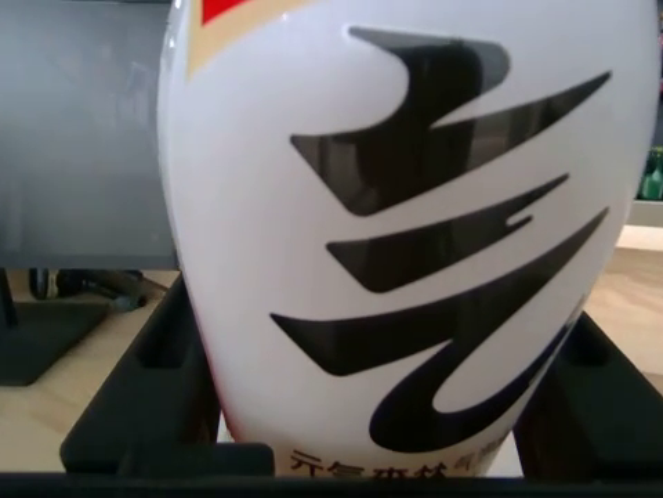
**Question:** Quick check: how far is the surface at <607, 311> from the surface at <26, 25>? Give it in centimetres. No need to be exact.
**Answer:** Approximately 68 centimetres.

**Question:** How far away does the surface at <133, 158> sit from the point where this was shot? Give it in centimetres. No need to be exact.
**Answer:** Approximately 46 centimetres.

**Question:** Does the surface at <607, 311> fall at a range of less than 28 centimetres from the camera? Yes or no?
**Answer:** No.

